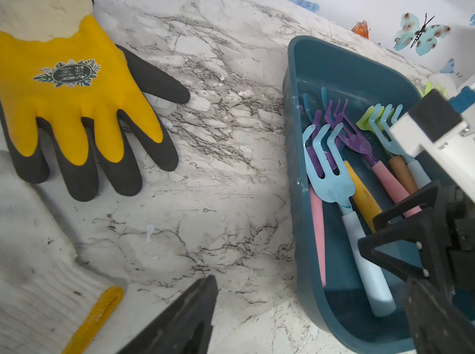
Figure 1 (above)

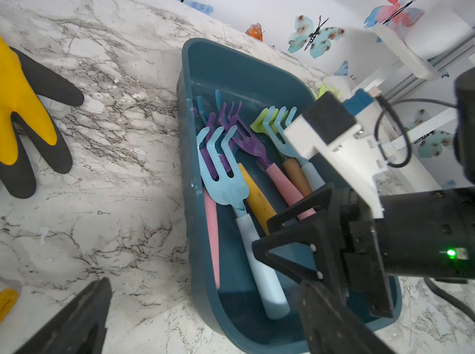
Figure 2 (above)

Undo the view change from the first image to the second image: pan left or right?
left

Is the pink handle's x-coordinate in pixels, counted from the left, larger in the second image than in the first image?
no

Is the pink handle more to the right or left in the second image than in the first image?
left

